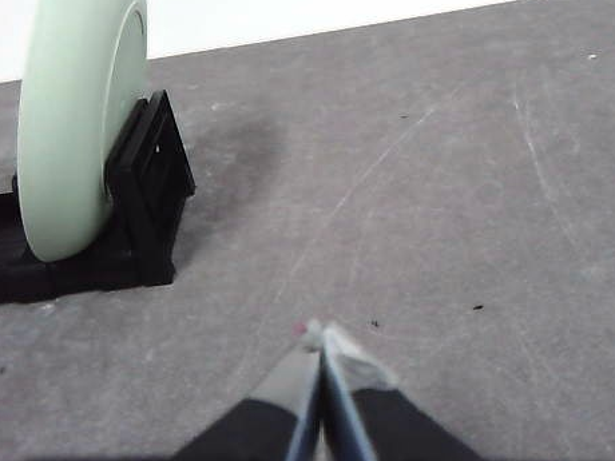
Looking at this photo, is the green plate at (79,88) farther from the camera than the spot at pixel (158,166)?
No.
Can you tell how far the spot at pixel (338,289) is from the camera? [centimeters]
~33.6 centimeters.
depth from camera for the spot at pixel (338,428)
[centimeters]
~10.3 centimeters.
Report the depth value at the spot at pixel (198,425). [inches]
~10.8 inches.
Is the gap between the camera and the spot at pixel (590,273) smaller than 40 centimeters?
Yes.
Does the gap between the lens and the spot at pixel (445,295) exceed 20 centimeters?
Yes.
